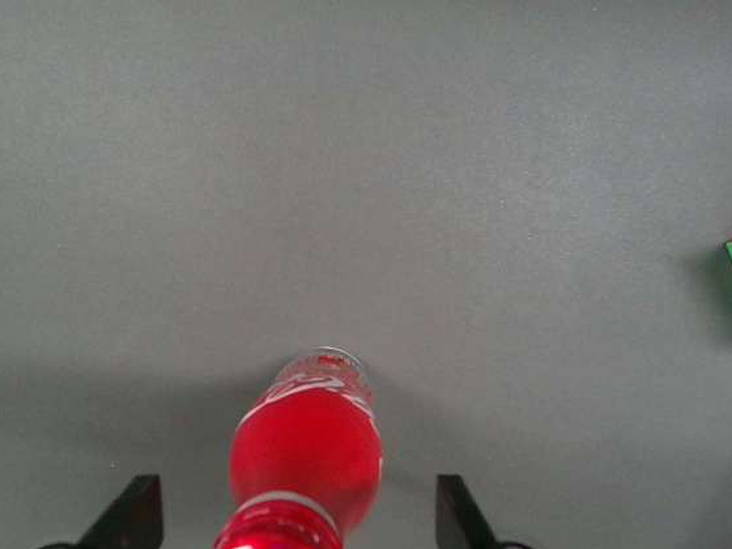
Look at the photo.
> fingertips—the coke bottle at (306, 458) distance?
about 0.5 in
